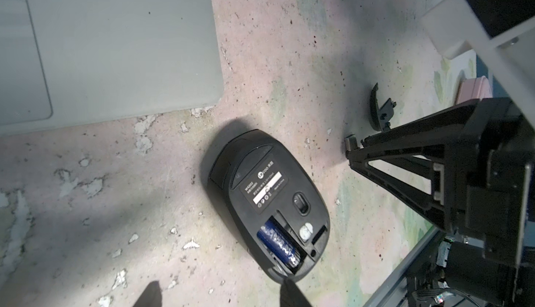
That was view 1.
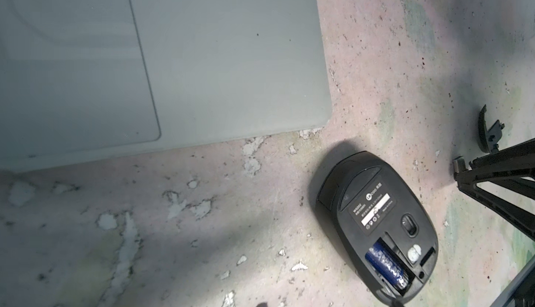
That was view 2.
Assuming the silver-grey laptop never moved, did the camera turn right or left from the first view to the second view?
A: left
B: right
A
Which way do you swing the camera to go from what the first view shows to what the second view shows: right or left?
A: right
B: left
B
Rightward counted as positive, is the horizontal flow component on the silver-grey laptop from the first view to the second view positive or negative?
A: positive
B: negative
A
